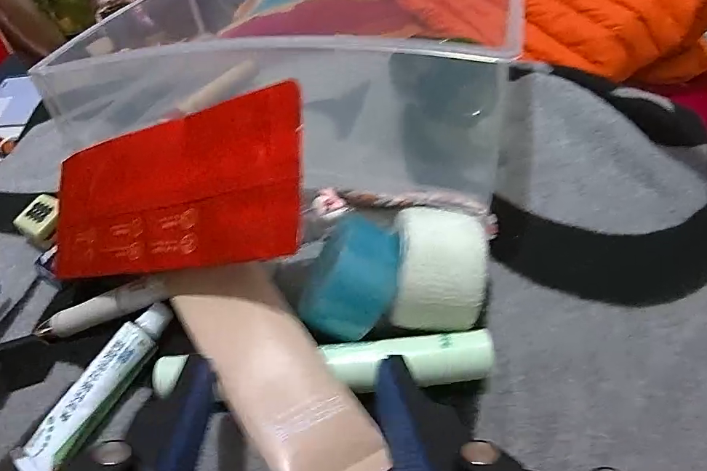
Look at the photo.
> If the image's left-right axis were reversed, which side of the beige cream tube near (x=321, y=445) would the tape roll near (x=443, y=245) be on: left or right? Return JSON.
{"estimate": "left"}
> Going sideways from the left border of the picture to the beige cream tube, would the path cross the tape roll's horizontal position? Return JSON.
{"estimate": "no"}
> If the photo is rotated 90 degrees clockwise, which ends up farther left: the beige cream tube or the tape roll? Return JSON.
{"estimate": "the beige cream tube"}
